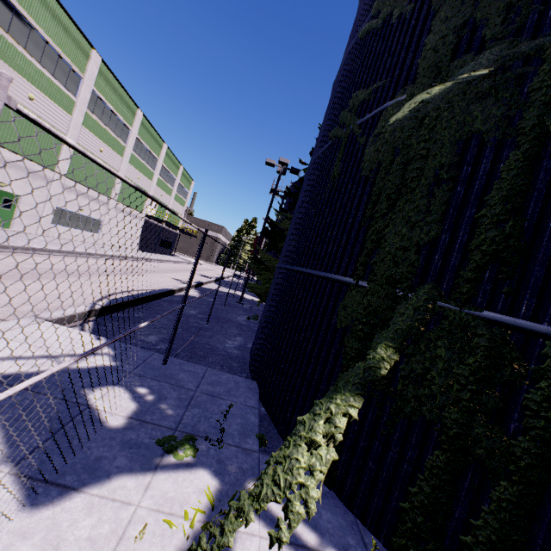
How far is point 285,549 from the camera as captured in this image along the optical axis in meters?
2.71

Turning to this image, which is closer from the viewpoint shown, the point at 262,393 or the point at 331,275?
the point at 331,275

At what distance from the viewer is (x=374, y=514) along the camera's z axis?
128 inches

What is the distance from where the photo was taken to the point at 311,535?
296 centimetres

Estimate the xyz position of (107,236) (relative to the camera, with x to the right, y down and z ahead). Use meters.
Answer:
(-18.97, -4.41, 31.05)

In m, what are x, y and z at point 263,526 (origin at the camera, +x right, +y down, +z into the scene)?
(-0.12, 2.63, 2.89)

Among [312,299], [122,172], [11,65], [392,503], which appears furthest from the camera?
[122,172]

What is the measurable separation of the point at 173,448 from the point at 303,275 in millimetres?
3678

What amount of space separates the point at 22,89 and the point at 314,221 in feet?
74.2

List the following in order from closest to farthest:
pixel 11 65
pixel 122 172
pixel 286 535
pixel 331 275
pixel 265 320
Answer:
pixel 286 535 < pixel 331 275 < pixel 265 320 < pixel 11 65 < pixel 122 172

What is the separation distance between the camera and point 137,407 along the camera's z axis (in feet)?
13.7

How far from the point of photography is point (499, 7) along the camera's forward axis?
3389 mm

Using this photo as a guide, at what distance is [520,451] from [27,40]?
89.8 feet

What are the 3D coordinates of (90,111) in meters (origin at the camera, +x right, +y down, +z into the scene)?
(-15.49, -13.76, 23.11)

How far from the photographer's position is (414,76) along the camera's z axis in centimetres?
441

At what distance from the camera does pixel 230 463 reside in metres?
3.63

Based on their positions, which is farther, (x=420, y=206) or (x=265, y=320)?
(x=265, y=320)

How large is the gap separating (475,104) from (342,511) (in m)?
5.26

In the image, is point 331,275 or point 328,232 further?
point 328,232

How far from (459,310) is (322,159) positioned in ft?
16.5

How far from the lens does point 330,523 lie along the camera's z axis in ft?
10.4

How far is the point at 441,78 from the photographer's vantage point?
12.6 feet

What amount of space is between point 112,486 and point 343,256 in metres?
4.19
